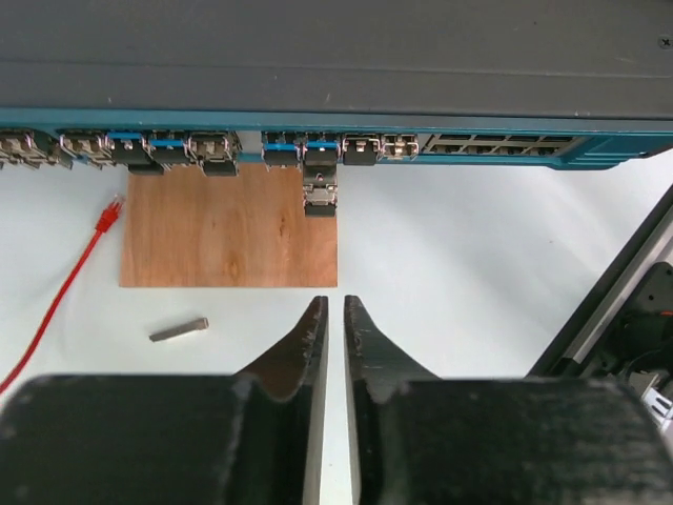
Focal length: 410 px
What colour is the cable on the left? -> The cable is red.
Quick one: depth of the small grey plug at pixel <320, 195> (centimeters)? Digits only. -> 17.7
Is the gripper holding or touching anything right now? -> No, nothing.
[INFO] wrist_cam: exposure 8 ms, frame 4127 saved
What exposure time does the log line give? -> 8 ms
Now find how far the surface at <233, 140> is from the brown wooden board at pixel <231, 226>. Measure in centimeters. Digits only. -> 28.4
Taking depth into account, what's the distance between the small metal bar at pixel <179, 329> and the small grey plug at pixel <320, 195> (centimeters)? Digits only. -> 30.5
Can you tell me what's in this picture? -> A dark gripper points down at a white table with a wooden board, a red cable and a small metal piece, beside a grey and teal device with a row of connectors plugged into it.
